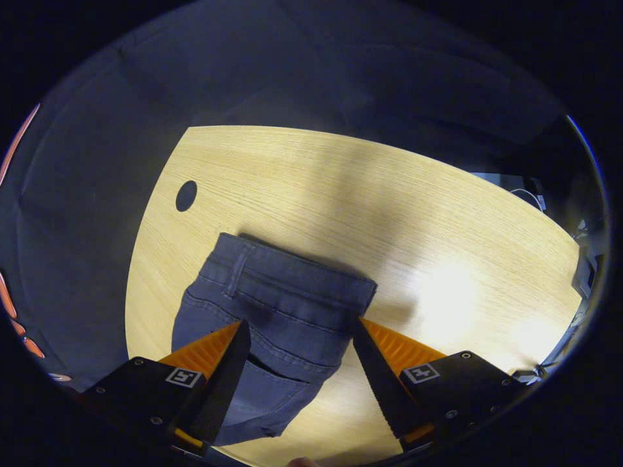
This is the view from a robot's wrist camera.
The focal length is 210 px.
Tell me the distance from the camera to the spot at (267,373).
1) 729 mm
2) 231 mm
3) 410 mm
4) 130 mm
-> 4
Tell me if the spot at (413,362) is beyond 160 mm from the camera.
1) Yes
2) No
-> 2
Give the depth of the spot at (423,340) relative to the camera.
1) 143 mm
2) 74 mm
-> 1
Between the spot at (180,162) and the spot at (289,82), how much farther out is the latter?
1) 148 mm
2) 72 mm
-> 2
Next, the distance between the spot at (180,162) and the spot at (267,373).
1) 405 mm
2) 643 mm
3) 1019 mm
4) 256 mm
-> 1
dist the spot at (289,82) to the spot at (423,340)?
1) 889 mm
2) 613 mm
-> 2
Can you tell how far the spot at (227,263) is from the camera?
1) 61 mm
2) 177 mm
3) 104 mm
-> 2
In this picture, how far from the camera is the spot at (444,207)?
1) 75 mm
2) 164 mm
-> 2
